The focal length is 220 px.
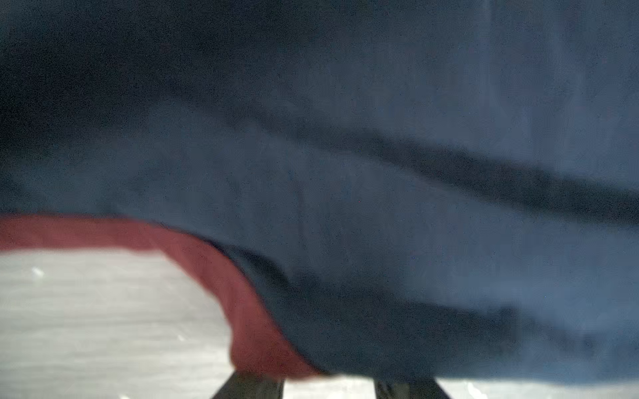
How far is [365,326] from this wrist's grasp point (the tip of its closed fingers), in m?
0.02

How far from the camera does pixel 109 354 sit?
0.308 ft

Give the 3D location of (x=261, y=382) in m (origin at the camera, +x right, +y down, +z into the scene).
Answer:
(-0.017, 0.049, 0.062)

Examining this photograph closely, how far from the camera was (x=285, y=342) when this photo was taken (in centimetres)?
8.5

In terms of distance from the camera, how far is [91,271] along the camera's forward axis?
0.282 feet

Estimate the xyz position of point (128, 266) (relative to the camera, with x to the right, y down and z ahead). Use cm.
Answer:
(-7.6, 2.6, 8.7)

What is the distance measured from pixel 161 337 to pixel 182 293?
22 millimetres

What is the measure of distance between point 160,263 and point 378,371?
9.2 cm

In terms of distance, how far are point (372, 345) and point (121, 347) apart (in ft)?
0.34

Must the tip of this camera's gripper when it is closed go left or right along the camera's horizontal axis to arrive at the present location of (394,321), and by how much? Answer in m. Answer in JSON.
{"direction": "right", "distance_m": 0.029}

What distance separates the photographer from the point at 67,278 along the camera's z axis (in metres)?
0.09

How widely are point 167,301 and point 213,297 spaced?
2.1 centimetres

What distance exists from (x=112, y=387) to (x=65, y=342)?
0.03 metres

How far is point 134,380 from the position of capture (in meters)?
0.10

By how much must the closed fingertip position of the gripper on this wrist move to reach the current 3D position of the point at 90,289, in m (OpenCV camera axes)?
(-0.091, -0.015, -0.008)

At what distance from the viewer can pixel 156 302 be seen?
0.09 meters

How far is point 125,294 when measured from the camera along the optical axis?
8.9cm

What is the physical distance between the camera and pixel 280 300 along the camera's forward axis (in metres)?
0.09

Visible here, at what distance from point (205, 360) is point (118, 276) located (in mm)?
49

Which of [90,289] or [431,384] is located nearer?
[431,384]

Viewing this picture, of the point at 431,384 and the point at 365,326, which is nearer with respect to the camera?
the point at 431,384

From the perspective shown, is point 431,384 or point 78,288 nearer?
point 431,384

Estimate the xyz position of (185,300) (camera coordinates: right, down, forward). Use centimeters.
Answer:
(-5.7, 4.1, 9.2)

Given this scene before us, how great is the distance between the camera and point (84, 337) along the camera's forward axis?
9.1 centimetres
